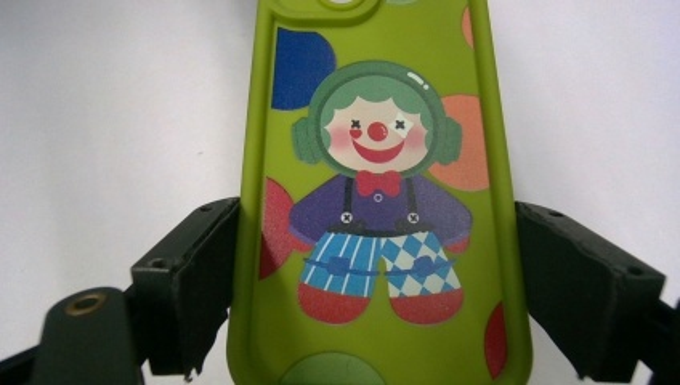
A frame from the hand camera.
I'd like the distance from the camera to the spot at pixel (409, 334). (in inches) Leave out the unit.
Answer: 2.9
Locate a green phone case with one point.
Answer: (377, 199)
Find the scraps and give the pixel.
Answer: scraps not found
